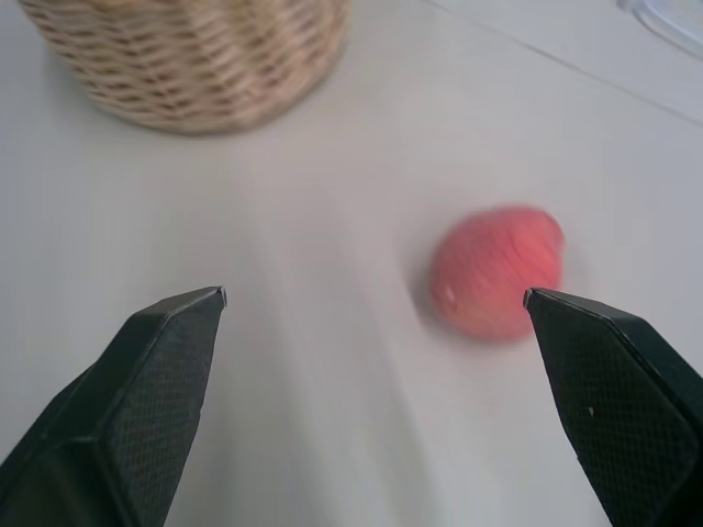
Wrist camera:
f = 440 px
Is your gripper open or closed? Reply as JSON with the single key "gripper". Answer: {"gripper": "open"}
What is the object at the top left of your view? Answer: A woven wicker basket
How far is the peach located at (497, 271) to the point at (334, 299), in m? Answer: 0.084m
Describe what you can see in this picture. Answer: A round pinkish-red object that looks like a peach sits on a white surface near a woven basket, with two dark gripper fingers in the foreground.
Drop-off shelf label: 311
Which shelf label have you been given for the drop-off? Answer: The drop-off shelf label is 311.
